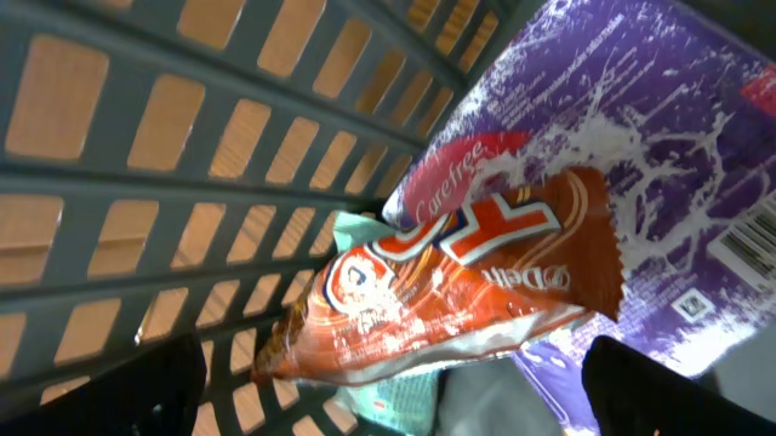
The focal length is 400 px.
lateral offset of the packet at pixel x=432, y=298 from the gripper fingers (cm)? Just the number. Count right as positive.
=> +1.5
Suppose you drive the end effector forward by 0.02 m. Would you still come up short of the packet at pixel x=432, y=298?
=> yes
